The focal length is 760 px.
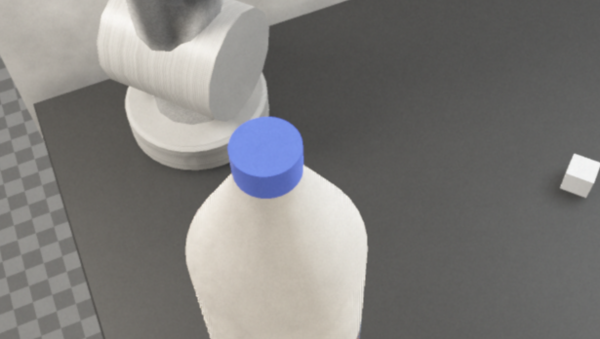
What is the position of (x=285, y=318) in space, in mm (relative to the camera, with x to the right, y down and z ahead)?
(-7, 67, 339)

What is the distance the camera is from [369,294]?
23.75 inches

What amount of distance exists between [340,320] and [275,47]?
17.58 inches

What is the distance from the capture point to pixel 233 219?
0.323 m

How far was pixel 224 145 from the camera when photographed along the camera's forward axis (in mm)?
656

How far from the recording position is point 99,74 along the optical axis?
0.772 metres

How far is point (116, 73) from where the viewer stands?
62.7 centimetres

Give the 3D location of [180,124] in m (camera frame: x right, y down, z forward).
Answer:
(-0.106, -0.040, 0.664)

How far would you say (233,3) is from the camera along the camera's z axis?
0.604m

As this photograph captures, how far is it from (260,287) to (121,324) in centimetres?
29.9

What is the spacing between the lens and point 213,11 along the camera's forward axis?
57.9cm

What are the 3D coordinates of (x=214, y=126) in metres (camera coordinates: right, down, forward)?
(-0.075, -0.038, 0.662)

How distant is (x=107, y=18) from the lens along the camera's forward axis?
0.603m

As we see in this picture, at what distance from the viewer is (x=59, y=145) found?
0.699 meters
